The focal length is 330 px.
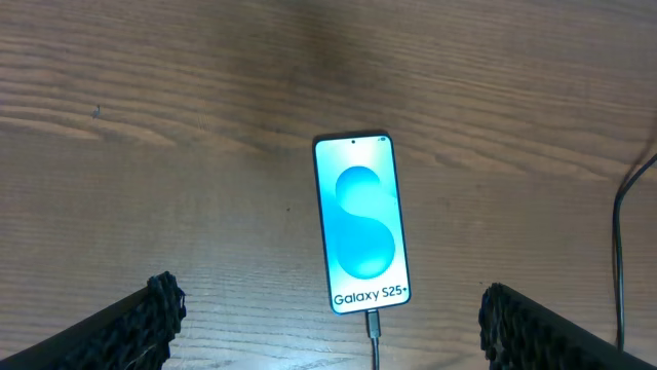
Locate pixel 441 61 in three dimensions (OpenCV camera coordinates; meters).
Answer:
(0.113, -0.127, 0.339)

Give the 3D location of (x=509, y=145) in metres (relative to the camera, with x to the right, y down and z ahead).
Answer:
(0.186, -0.042, 0.345)

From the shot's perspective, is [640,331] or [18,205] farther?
[640,331]

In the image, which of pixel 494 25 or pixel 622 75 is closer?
pixel 494 25

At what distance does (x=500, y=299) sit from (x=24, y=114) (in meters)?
0.359

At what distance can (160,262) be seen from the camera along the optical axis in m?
0.280

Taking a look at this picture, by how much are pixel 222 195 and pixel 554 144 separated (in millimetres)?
345

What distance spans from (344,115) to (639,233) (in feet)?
1.152

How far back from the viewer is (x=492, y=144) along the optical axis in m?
0.341

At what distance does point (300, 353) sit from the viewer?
29.4 centimetres

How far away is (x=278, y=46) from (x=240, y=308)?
0.785 ft

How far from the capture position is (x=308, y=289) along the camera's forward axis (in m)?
0.299

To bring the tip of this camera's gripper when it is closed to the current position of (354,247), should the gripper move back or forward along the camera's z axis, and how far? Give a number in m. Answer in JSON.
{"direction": "forward", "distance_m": 0.205}

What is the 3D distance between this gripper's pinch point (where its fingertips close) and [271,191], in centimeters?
21.3

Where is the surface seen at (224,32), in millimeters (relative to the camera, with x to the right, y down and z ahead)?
(-98, -140, 303)

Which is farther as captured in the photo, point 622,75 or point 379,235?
point 622,75

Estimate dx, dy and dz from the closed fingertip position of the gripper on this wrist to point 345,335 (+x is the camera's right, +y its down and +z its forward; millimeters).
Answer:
(14, 102, 207)

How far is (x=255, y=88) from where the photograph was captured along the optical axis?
304 mm

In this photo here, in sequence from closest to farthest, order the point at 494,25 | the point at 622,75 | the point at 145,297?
1. the point at 145,297
2. the point at 494,25
3. the point at 622,75

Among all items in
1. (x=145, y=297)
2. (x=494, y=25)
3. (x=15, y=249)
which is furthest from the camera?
(x=494, y=25)

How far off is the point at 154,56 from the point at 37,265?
0.197 meters

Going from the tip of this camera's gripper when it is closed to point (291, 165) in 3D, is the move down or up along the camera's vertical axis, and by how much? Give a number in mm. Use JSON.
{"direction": "up", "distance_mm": 51}

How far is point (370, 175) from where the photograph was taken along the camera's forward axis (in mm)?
307

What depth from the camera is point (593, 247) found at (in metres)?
0.353

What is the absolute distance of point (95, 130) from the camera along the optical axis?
27.9cm

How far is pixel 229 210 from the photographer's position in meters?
0.293

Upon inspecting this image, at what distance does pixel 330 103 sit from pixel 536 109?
224mm
